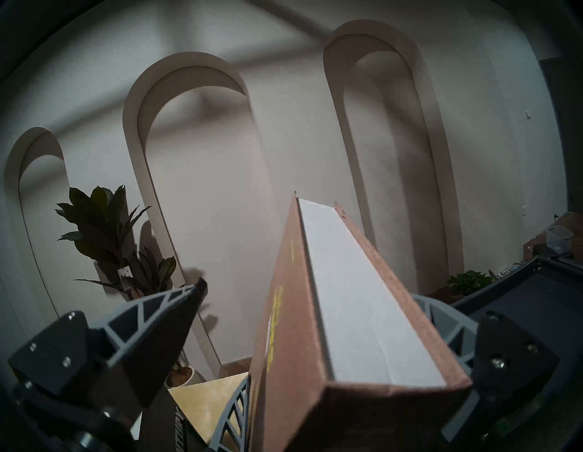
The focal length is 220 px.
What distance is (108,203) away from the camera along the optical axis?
111.2cm

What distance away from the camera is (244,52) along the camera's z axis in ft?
4.018

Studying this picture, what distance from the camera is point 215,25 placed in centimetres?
117.7

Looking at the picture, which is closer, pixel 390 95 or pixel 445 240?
pixel 390 95

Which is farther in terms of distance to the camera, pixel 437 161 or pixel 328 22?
pixel 437 161

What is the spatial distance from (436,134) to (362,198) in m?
0.746

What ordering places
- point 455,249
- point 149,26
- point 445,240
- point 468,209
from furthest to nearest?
point 445,240
point 455,249
point 468,209
point 149,26

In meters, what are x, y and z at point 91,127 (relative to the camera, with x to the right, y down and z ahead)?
(-1.223, -0.610, 1.168)

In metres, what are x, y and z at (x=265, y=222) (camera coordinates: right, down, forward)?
(-0.148, -0.013, 1.560)

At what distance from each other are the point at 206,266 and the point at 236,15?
1.690 meters

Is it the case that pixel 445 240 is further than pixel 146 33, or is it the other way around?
pixel 445 240

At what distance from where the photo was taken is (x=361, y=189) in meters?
1.615

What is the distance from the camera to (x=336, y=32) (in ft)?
4.259

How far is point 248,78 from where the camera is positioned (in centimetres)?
125.1

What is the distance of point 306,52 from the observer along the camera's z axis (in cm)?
126.3

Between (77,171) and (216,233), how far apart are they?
3.272 feet

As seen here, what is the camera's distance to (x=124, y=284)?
1139 mm

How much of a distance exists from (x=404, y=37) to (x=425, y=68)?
0.271 m

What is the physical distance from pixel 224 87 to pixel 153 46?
1.726 ft

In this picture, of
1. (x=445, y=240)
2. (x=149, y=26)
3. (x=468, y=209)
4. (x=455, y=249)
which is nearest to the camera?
(x=149, y=26)

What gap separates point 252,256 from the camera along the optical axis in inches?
62.51

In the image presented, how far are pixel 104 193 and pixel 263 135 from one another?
913 mm

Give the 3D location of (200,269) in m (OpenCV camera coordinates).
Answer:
(-0.619, 0.324, 1.565)
